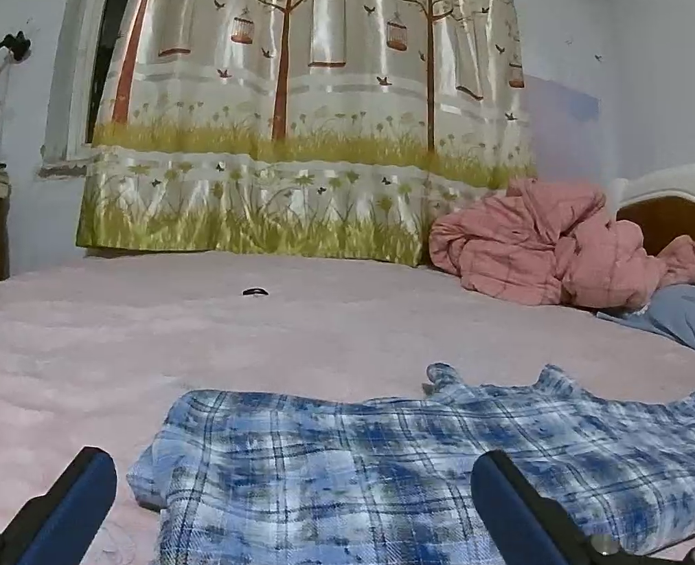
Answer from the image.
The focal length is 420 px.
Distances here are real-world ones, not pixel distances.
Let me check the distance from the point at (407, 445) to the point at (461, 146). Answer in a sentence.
Taking depth into account, the point at (407, 445) and the point at (461, 146) are 1.34 m apart.
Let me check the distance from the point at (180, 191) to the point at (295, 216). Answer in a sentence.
Taking depth into account, the point at (180, 191) and the point at (295, 216) are 0.38 m apart.
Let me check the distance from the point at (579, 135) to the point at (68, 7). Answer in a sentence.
Taking depth into account, the point at (579, 135) and the point at (68, 7) are 2.13 m apart.
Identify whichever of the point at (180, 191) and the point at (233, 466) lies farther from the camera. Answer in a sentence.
Of the point at (180, 191) and the point at (233, 466), the one with the larger depth is the point at (180, 191).
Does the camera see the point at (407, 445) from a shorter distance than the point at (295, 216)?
Yep.
